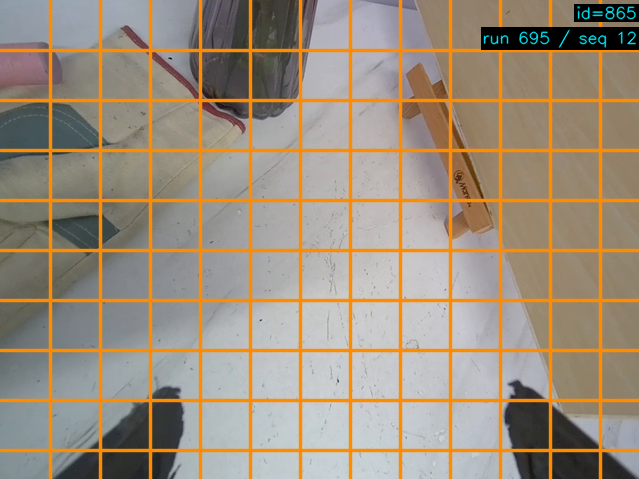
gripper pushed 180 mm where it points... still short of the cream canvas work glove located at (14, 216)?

nope

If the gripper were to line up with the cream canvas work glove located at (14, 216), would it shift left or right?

Left, no doubt.

